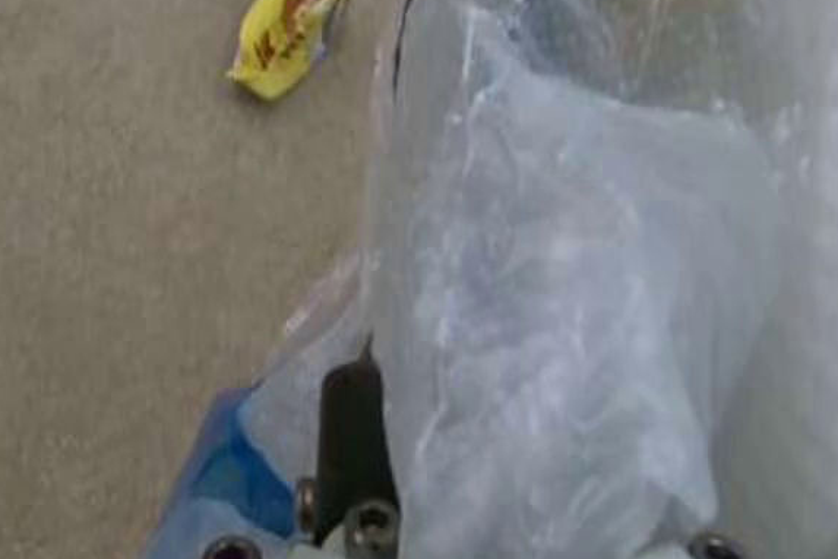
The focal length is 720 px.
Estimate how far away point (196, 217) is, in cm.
43.4
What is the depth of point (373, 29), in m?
0.513
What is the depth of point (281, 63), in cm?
47.1
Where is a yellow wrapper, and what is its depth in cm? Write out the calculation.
Location: (284, 29)
Edges: (243, 14), (324, 48)
Apparent span = sqrt((324 - 243)^2 + (48 - 14)^2) = 88 px
True span ≈ 5.7 cm
Distance = focal length * true span / apparent span = 720 * 5.7 / 88 = 46.6 cm
